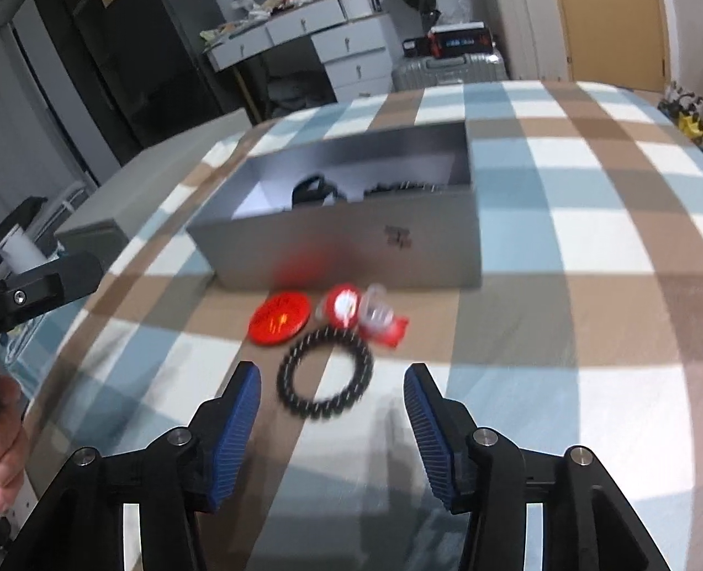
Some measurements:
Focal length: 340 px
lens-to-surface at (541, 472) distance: 67 millimetres
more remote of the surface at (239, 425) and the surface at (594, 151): the surface at (594, 151)
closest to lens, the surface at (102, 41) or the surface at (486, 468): the surface at (486, 468)
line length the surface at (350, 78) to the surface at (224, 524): 1738 millimetres
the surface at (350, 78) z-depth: 1447 millimetres
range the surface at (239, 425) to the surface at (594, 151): 342 millimetres
